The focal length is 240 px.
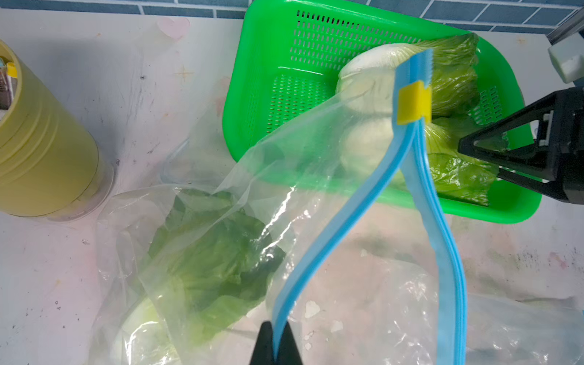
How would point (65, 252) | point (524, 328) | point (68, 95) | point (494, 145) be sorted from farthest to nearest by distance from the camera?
point (524, 328) > point (68, 95) > point (65, 252) > point (494, 145)

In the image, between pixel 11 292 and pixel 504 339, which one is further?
pixel 504 339

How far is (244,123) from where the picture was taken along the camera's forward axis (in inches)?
11.31

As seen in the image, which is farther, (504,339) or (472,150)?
(504,339)

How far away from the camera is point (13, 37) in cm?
33.8

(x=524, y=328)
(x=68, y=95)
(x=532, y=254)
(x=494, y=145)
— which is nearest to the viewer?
(x=494, y=145)

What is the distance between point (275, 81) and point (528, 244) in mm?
455

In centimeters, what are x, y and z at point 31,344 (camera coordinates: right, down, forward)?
(-27.1, 15.7, 23.2)

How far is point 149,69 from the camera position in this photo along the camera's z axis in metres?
0.365

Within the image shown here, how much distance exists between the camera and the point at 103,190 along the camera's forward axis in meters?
0.281

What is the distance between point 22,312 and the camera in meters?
0.239

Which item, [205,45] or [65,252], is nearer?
[65,252]

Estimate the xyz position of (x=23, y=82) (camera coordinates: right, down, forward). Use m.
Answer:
(-0.199, -0.070, 0.169)

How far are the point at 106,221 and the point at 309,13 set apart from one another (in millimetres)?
366

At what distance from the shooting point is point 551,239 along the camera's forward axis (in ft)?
1.347

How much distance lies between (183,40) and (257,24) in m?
0.162

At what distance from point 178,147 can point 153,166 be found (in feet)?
0.130

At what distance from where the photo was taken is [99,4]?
0.377 metres

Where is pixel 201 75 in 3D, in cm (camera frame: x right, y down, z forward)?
(-14.5, -15.7, 37.9)

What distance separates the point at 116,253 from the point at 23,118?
161 mm

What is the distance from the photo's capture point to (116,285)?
0.857 feet

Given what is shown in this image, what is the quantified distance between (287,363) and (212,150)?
0.307m

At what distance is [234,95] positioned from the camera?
265 mm
